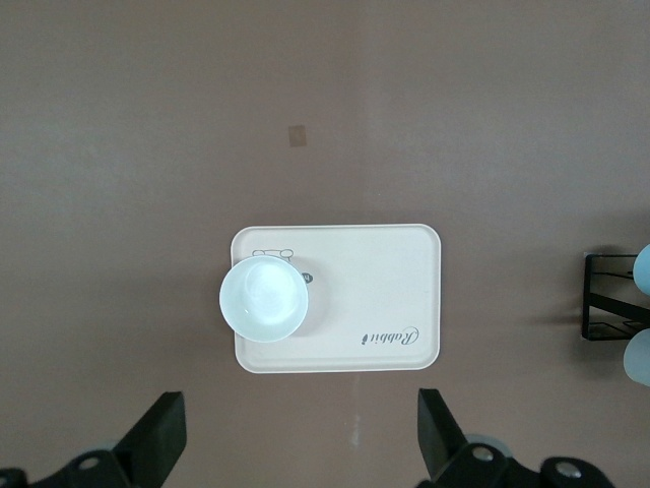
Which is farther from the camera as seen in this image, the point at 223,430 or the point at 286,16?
the point at 223,430

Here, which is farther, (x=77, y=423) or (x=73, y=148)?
(x=77, y=423)

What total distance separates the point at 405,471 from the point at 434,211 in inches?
16.03

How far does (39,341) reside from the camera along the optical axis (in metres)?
0.586

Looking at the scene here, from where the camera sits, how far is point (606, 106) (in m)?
0.566

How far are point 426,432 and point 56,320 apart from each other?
630 millimetres

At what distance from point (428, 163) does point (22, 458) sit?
76.0 cm

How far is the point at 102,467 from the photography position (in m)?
0.102

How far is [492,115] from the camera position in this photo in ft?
1.851

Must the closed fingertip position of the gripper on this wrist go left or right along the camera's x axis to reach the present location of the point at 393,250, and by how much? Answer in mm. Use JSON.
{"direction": "right", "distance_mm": 106}

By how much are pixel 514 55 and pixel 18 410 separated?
90.4cm

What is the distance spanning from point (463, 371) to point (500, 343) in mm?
71

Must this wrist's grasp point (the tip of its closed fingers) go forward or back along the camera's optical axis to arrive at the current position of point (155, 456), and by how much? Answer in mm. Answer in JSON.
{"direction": "back", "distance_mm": 40}

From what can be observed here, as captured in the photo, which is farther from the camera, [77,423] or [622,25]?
[77,423]

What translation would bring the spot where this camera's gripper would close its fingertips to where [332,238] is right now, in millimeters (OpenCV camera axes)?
(17, -77, 413)

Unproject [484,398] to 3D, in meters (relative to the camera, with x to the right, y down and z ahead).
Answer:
(0.243, 0.232, 0.606)

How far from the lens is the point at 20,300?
58.0 cm

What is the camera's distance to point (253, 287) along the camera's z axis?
56.7cm

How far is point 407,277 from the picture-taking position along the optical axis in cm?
58.4

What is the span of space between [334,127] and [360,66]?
9.2 cm

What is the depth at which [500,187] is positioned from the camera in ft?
1.887

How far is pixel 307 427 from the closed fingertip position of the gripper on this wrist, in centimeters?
49.2

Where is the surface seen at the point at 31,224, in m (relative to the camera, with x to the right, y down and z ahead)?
(-0.432, -0.035, 0.569)

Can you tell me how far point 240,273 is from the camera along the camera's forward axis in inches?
21.60

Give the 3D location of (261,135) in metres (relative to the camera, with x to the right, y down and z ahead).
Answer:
(-0.095, -0.161, 0.562)
